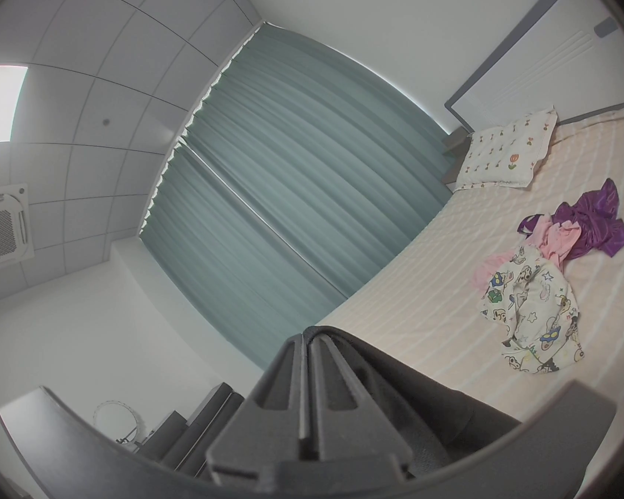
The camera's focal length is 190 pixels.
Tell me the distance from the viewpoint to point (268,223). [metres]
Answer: 1.784 m
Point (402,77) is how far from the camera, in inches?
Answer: 41.7 in
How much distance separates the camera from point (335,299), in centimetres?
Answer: 184.7 cm
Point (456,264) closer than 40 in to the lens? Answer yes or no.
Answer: yes
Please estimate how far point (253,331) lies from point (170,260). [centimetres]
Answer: 145.5 cm
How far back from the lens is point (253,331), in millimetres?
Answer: 2188 mm
